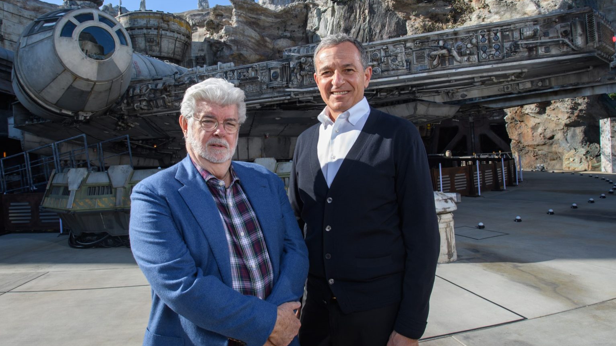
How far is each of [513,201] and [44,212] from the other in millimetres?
13475

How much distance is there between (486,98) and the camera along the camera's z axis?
15024 millimetres

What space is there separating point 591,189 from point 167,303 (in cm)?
1608

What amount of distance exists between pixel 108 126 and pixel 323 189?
46.9 feet

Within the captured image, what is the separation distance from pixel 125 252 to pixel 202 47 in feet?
117

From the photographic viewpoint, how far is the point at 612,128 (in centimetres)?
2178

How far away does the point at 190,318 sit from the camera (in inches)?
62.2

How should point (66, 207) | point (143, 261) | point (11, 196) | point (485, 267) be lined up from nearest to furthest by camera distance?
point (143, 261)
point (485, 267)
point (66, 207)
point (11, 196)

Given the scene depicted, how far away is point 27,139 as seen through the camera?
46.3ft

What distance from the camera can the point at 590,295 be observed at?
387 cm

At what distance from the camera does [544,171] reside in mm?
25675

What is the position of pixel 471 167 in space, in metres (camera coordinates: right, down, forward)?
(6.04, -0.19, 13.46)

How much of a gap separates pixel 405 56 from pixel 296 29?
33.7 metres

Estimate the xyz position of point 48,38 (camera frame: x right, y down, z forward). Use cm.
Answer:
(-754, -391, 1044)

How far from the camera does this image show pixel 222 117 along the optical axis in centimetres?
190

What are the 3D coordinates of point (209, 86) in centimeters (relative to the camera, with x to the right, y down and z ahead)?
(-50, -44, 185)

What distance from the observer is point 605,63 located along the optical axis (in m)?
11.6

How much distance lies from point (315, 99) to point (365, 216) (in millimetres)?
10409

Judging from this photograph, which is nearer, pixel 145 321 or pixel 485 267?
pixel 145 321

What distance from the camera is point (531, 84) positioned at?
40.4 ft

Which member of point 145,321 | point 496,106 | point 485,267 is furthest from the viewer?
point 496,106

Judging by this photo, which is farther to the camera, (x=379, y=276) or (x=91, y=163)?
(x=91, y=163)
